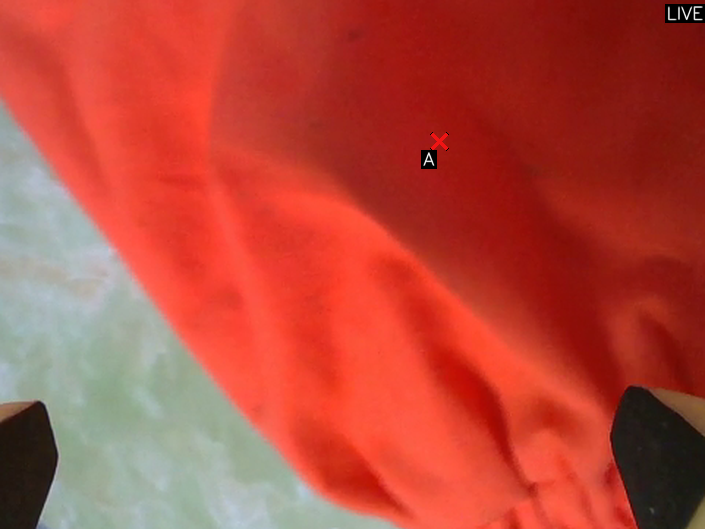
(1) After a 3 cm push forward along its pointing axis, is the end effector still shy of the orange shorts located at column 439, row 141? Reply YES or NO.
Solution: YES
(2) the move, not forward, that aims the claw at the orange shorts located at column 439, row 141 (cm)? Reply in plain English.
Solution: Jog 2.7 cm right and 2.5 cm up.
